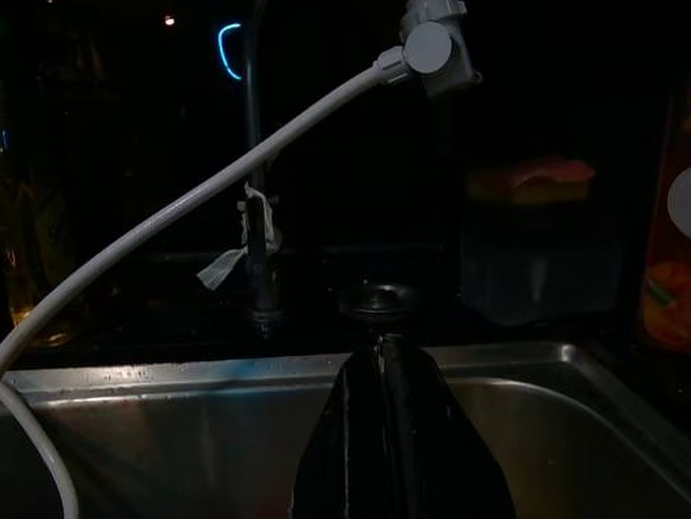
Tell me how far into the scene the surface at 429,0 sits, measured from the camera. 34.2 centimeters
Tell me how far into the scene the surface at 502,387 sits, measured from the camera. 44.3 centimeters
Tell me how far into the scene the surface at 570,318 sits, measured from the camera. 48.8 centimeters
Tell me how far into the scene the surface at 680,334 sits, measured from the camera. 40.3 centimeters
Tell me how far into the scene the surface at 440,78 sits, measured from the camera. 34.2 centimeters
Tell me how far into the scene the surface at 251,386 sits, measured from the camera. 44.4 centimeters
